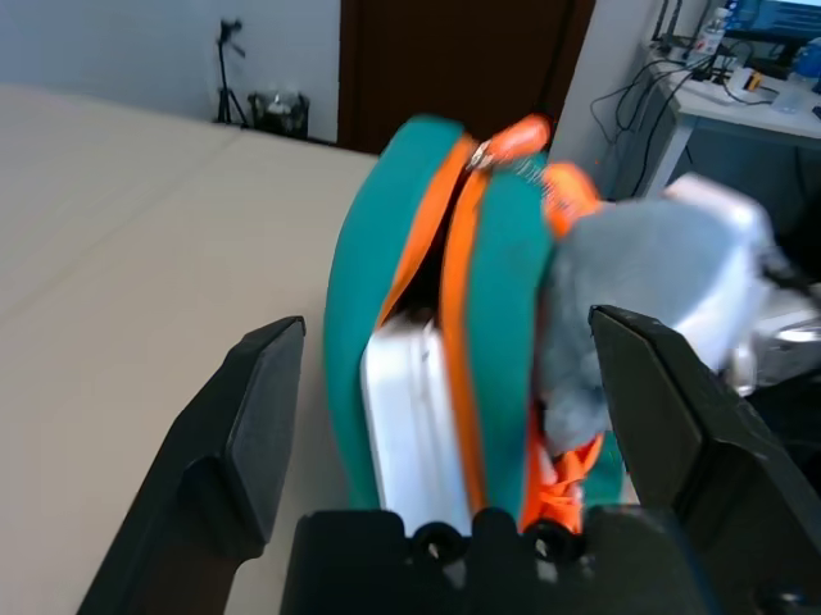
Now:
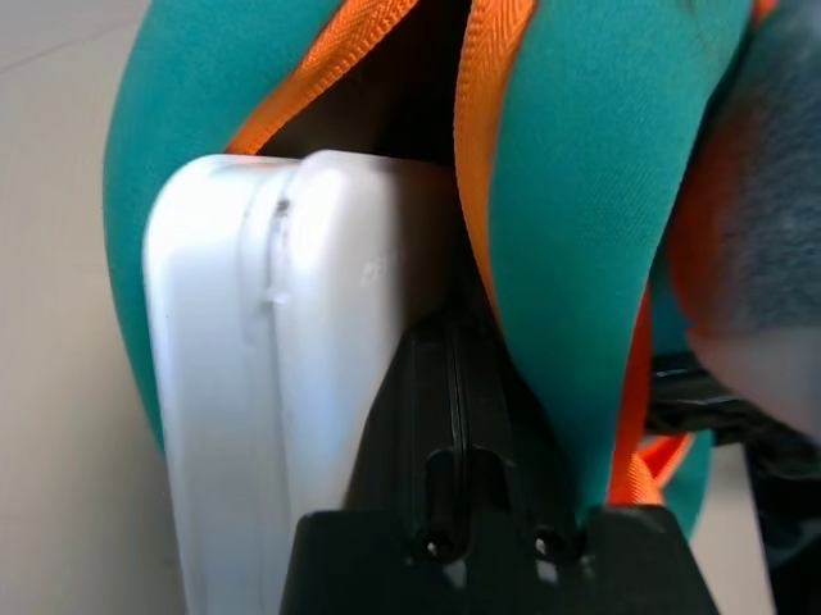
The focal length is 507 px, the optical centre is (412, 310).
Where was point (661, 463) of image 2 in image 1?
[585, 454]
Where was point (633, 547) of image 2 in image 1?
on the gripper
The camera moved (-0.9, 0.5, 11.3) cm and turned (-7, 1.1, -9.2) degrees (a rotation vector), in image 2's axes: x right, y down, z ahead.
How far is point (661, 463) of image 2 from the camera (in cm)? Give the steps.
Match in image 1: (585, 454)
Lens distortion: small
Corrected for the turn = (585, 454) rotated by (7, -1.1, 9.2) degrees = (550, 412)
Disparity in x = 550 - 661 = -111 px
Pixels from centre = 550 - 412 = 138 px
Depth = (focal length × move right - pixels from centre × move ahead) / disparity = (507 × (-0.9) - 138 × 11.3) / (-111) = (-456.3 - 1559.4) / (-111) = -2015.7 / (-111) = 18.2 cm
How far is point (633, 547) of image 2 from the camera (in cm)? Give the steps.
Match in image 1: it moves with the camera, so can't triangulate
Depth ≈ 6.2 cm
